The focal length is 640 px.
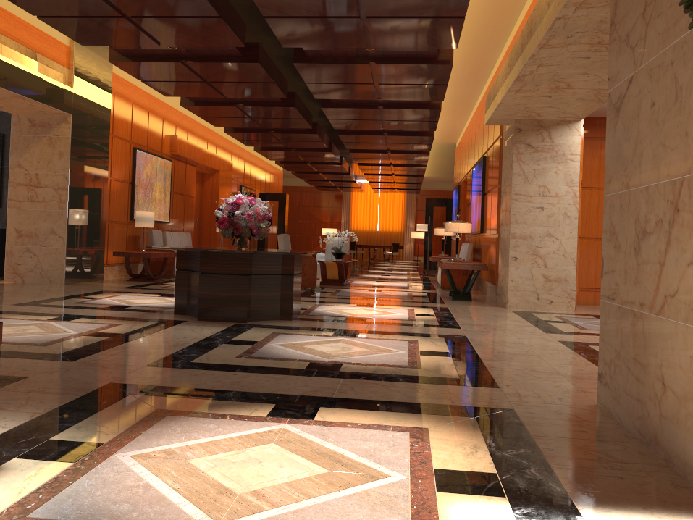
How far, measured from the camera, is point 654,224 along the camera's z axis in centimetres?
293

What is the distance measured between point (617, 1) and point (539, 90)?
4031mm

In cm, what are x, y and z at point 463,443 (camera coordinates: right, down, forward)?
(52, 81, 289)

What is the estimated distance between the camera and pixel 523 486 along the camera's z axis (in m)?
2.41

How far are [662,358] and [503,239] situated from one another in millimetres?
7163

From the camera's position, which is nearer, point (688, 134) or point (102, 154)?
point (688, 134)

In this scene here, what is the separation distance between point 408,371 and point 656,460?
189cm

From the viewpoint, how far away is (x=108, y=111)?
1138 cm

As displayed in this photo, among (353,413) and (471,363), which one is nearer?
(353,413)

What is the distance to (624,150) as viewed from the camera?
3.37 meters

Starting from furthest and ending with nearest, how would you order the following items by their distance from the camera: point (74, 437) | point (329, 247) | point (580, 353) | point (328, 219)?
point (328, 219)
point (329, 247)
point (580, 353)
point (74, 437)

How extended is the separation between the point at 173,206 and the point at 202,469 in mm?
13192

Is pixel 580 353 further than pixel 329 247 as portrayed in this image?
No

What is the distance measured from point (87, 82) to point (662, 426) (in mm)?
10322

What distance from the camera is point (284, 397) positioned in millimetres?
3566

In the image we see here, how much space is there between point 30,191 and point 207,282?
17.6 feet

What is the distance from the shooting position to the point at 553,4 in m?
5.18

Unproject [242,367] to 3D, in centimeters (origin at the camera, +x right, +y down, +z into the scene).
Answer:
(-70, 72, 434)

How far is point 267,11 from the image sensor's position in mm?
6706

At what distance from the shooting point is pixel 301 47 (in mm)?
7921

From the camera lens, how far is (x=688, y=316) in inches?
101

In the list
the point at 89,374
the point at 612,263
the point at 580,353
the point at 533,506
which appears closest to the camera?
the point at 533,506

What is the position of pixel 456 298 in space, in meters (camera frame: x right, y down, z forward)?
(1.76, 0.60, 10.31)
